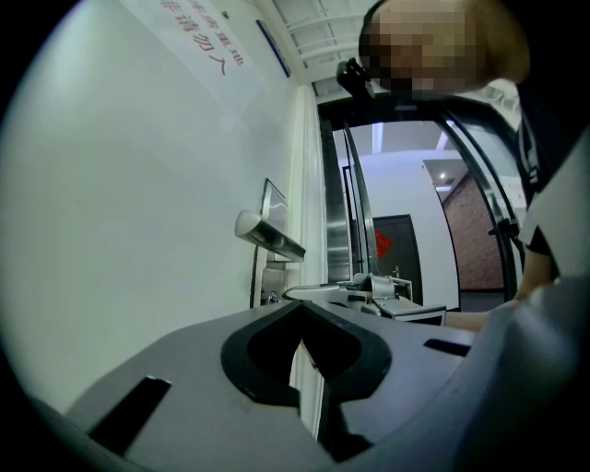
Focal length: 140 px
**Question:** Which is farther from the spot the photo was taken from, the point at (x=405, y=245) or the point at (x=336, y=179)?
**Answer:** point at (x=405, y=245)

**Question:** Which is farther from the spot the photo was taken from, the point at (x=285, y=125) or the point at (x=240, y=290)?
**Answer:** point at (x=285, y=125)

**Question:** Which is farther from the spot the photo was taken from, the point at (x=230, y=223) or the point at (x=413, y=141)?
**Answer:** point at (x=413, y=141)

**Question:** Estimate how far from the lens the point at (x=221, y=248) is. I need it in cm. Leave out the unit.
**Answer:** 14.6

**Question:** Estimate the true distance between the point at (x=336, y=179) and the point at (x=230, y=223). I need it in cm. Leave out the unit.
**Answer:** 69.5

